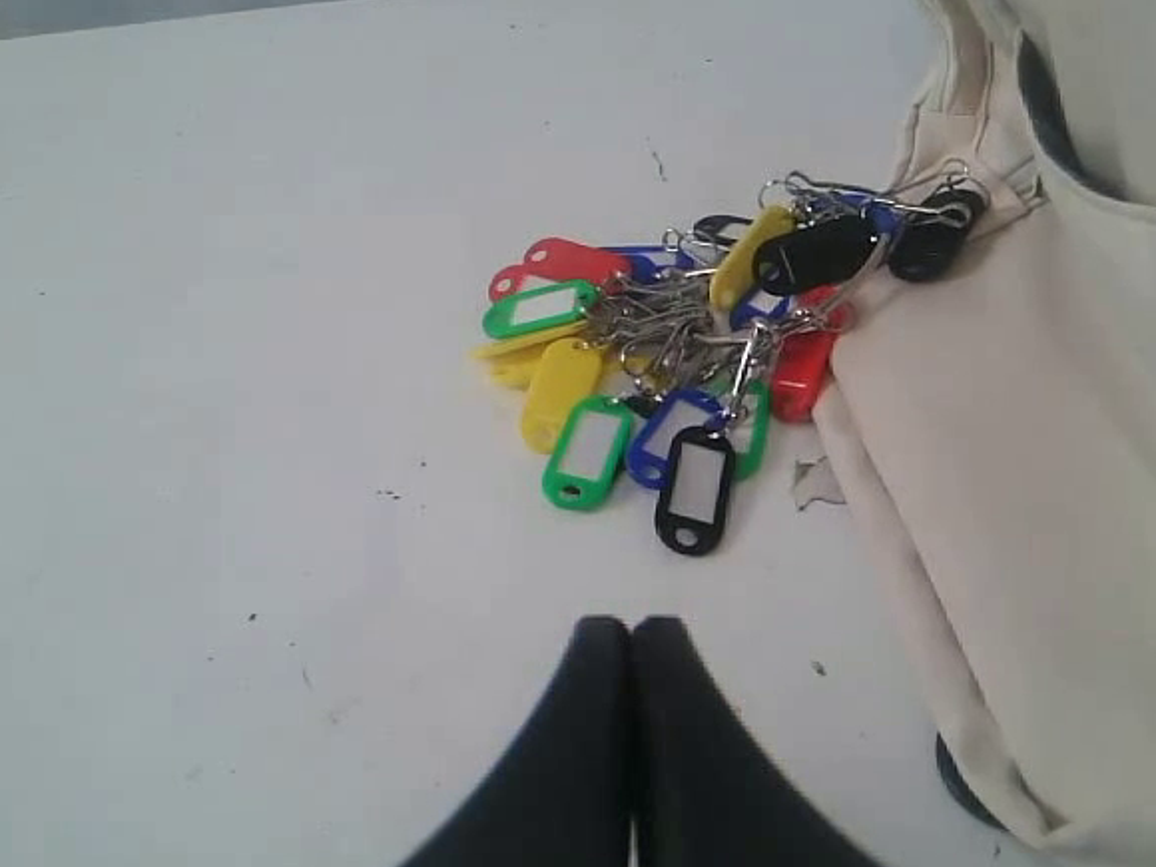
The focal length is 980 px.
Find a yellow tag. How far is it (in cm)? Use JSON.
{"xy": [734, 276], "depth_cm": 37.3}
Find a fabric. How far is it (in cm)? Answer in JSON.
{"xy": [1037, 421], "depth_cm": 27.9}
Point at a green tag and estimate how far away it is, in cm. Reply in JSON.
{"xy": [588, 451], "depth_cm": 32.1}
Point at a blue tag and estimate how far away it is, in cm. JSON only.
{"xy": [686, 409], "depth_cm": 33.4}
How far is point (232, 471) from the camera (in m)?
0.334
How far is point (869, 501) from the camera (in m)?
0.295
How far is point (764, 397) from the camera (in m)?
0.341
